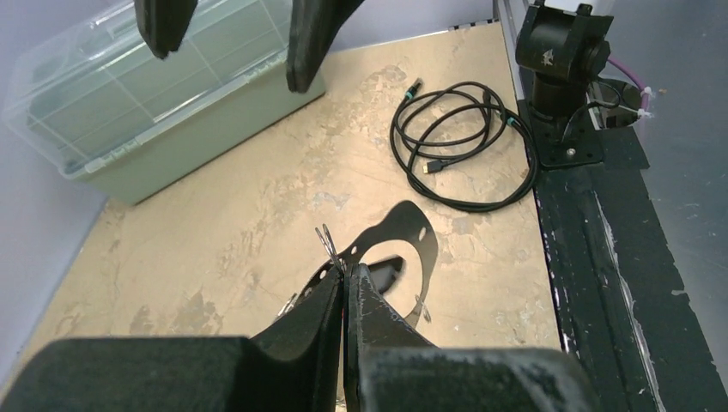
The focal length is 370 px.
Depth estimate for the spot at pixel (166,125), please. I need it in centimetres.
Depth: 53.3 centimetres.
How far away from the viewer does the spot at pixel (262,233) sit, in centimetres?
Looks like 52.1 centimetres.
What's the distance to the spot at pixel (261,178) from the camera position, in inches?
About 22.8 inches from the camera.
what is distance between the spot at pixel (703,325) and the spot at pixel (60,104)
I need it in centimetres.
The distance is about 75.5 centimetres.
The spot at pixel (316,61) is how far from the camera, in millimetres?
107 millimetres, roughly.
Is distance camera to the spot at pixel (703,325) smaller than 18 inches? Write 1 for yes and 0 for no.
1
